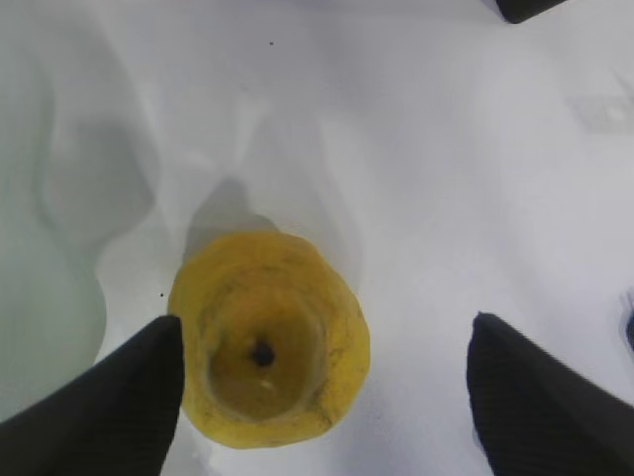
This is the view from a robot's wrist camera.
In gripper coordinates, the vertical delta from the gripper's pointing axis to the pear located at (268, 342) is 0.4 cm up.
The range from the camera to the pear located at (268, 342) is 11.7 cm.
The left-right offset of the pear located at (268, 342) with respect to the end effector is 1.4 cm to the left.
